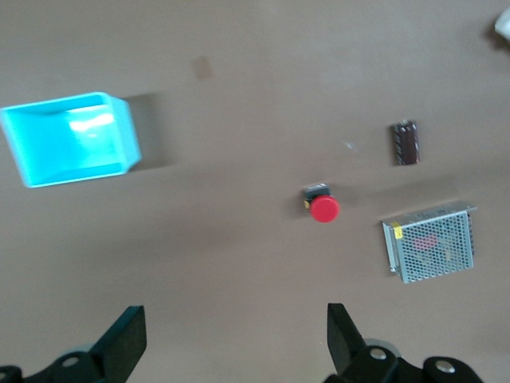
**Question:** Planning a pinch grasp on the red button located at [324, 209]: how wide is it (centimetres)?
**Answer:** About 4.0 centimetres.

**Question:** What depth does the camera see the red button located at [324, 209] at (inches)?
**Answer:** It's 16.8 inches away.

